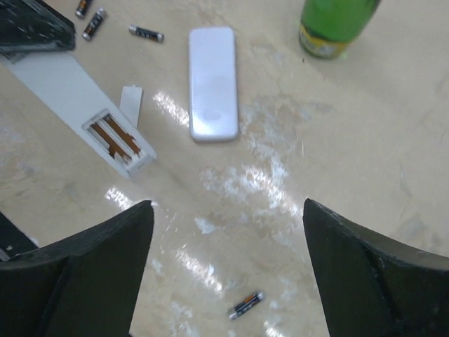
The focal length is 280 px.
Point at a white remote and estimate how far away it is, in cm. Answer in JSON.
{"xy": [214, 112], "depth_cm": 30.4}
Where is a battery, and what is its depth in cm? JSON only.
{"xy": [256, 298], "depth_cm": 29.1}
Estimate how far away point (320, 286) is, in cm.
12.1
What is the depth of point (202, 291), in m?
0.298
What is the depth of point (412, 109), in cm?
31.6
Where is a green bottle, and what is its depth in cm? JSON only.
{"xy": [332, 24], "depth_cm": 25.9}
